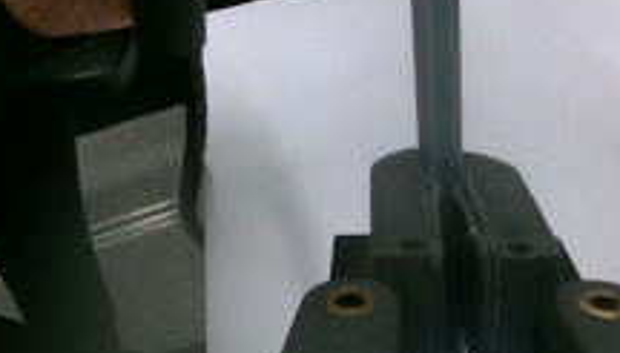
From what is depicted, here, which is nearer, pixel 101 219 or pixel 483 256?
pixel 483 256

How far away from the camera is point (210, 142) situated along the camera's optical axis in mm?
381

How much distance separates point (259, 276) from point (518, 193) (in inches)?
7.96

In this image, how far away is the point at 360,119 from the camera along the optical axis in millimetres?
356

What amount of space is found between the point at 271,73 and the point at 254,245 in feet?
0.533

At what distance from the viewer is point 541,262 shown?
0.244 feet

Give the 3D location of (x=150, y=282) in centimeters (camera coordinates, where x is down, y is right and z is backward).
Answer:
(21.5, -31.8, -131.6)

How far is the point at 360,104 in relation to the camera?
0.368 m

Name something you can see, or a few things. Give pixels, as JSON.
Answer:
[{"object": "thin brush", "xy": [437, 38]}]

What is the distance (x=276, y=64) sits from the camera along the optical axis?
1.426 ft

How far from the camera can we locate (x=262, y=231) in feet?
1.002

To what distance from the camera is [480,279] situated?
80 mm

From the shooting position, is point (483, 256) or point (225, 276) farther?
point (225, 276)

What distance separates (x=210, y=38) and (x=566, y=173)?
314 millimetres

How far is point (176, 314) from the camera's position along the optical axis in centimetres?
123.0

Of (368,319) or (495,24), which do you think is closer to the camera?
(368,319)

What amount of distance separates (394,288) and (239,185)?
0.265 metres

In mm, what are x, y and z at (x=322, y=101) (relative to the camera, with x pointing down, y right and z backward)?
(-46, 9, -381)
